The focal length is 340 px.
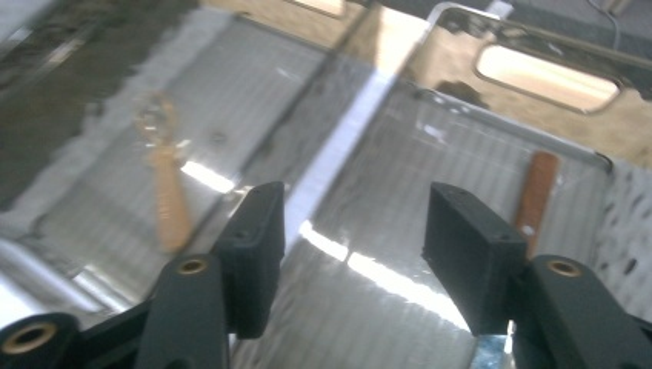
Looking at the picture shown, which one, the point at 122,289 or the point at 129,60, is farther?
the point at 129,60

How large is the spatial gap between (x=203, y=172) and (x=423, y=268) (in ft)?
0.555

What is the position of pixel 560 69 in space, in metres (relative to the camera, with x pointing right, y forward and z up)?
(0.146, 0.207, 0.072)

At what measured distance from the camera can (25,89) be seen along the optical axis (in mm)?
198

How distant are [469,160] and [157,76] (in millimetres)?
256

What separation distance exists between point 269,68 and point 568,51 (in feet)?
0.704

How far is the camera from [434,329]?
0.196m

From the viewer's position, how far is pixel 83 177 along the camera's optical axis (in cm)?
25.2

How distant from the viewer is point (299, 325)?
0.658 feet

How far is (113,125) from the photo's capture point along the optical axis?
25.9 cm

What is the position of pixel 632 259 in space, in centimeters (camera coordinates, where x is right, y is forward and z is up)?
(16.2, 17.5, -3.9)

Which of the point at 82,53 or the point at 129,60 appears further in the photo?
the point at 129,60

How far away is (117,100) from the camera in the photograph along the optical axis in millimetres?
253

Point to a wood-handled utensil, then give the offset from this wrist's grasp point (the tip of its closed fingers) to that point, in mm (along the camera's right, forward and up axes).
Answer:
(535, 191), offset (136, 116, 2)

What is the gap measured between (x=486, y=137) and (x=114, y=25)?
28.5 centimetres

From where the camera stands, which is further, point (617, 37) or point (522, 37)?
point (617, 37)

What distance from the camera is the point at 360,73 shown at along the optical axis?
0.253 meters

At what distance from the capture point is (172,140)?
261 millimetres
